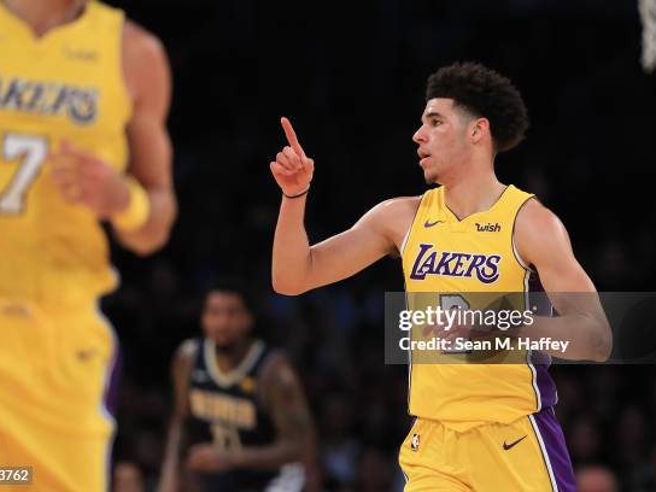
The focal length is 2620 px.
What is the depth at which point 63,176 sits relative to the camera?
7849 millimetres

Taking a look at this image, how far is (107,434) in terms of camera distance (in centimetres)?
852

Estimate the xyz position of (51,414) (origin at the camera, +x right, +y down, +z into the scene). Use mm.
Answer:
(-869, 528, 8231)

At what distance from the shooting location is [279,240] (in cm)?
811

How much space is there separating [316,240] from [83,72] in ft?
39.7

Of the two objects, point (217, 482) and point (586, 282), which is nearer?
point (586, 282)

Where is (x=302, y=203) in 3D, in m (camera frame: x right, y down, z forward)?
(-0.08, -0.13, 8.10)

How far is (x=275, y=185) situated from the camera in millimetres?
22014

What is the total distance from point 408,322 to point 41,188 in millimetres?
1214

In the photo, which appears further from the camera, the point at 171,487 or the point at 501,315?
the point at 171,487

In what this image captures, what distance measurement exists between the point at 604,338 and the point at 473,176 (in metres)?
1.00

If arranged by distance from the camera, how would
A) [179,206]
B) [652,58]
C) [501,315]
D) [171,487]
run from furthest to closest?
1. [179,206]
2. [171,487]
3. [652,58]
4. [501,315]

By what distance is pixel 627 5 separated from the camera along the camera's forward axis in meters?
22.7

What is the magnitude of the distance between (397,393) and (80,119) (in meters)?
10.7

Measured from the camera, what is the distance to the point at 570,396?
17694mm

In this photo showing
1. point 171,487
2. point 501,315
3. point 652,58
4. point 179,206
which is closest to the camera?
point 501,315

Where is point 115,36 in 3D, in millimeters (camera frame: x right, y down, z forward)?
(-703, -691, 8654)

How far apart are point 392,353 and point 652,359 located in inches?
287

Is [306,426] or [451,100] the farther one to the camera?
[306,426]

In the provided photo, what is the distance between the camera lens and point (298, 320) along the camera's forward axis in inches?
797

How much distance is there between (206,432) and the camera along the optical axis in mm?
13935

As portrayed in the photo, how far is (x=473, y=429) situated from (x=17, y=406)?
1.44m

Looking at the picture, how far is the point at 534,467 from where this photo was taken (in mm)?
7768
